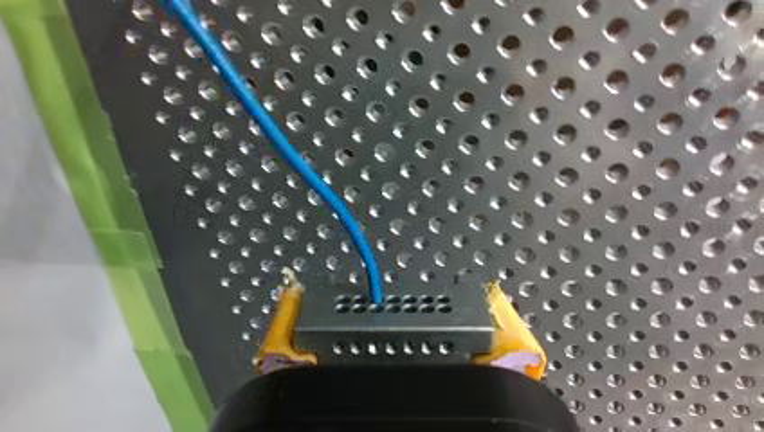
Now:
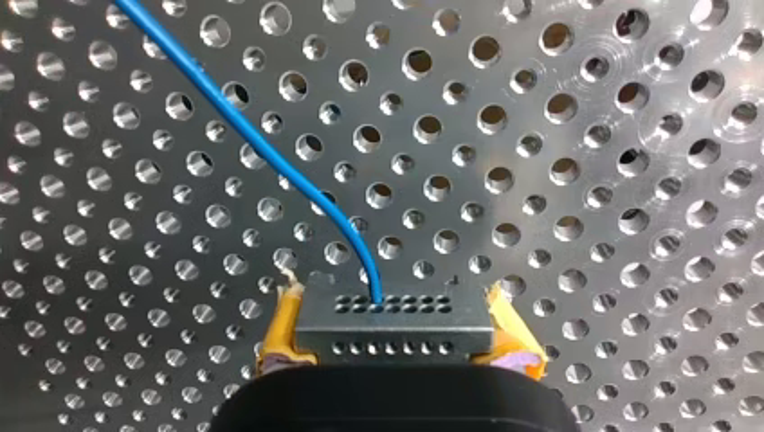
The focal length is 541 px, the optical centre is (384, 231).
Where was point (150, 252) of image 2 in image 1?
[315, 141]
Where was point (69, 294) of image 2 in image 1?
[245, 175]
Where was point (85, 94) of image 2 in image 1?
[280, 6]
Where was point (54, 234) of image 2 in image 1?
[240, 125]
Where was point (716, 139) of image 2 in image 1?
out of view
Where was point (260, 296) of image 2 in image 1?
[400, 179]
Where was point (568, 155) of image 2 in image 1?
[676, 58]
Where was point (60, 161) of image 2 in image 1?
[252, 63]
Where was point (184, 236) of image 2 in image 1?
[345, 127]
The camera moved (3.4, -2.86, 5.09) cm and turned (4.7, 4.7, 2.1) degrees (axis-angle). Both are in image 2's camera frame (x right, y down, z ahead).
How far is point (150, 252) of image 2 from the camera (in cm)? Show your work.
Match in image 1: (315, 141)
Lens distortion: small
Without the rotation = (315, 141) rotated by (-4.7, -4.7, -2.1) degrees = (268, 189)
Disparity in x = 268 − 150 = 118 px
Pixels from centre = 268 − 384 = -116 px
Depth = (focal length × move right − pixels from centre × move ahead) ÷ disparity = (541 × 3.4 − (-116) × 5.09) ÷ 118 = (1839.4 − (-590.44)) ÷ 118 = 2429.84 ÷ 118 = 20.6 cm
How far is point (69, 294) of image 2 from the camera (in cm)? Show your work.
Match in image 1: (245, 175)
Lens distortion: small
Without the rotation = (245, 175) rotated by (-4.7, -4.7, -2.1) degrees = (196, 225)
Disparity in x = 196 − 69 = 127 px
Pixels from centre = 196 − 384 = -188 px
Depth = (focal length × move right − pixels from centre × move ahead) ÷ disparity = (541 × 3.4 − (-188) × 5.09) ÷ 127 = (1839.4 − (-956.92)) ÷ 127 = 2796.32 ÷ 127 = 22.0 cm
